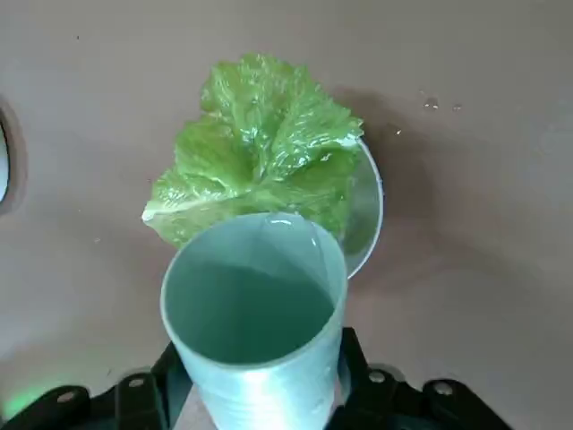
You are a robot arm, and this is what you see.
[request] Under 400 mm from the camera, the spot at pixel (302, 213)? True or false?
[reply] True
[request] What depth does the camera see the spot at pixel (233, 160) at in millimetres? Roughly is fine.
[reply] 216 mm
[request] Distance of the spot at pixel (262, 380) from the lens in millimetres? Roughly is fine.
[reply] 103 mm
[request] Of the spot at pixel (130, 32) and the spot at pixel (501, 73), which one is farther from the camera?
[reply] The spot at pixel (130, 32)
